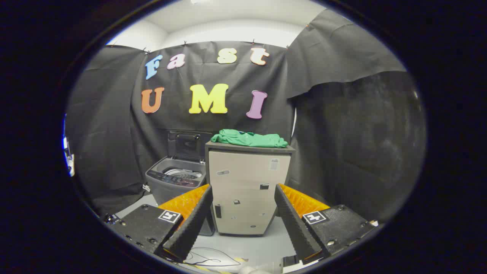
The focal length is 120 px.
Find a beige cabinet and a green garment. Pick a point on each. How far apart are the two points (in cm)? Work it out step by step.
Beige cabinet: pixel (247, 190), depth ~ 55.5 cm
Green garment: pixel (249, 139), depth ~ 58.1 cm
Offset in the image plane ~ 28.8 cm
Depth offset = 58.1 - 55.5 = 2.6 cm
Total distance = sqrt(offset in the image plane**2 + depth offset**2) = sqrt(28.8**2 + 2.6**2) = 28.9 cm
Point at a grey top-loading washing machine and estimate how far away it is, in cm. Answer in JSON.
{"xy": [175, 179], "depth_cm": 55.6}
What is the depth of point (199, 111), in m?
1.034
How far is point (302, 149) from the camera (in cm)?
98.1
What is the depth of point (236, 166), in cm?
52.1
